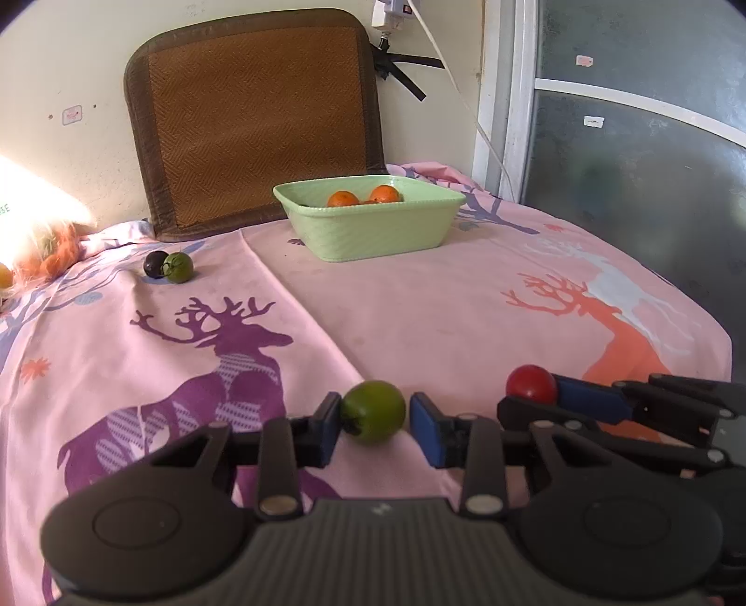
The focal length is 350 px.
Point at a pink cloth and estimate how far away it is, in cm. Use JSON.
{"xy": [102, 377], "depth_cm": 16.4}
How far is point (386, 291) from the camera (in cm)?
26.5
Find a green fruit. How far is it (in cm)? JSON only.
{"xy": [374, 409], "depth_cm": 14.1}
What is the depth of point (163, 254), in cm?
28.0
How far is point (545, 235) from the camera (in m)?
0.410
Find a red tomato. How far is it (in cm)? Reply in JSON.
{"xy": [529, 382], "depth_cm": 16.0}
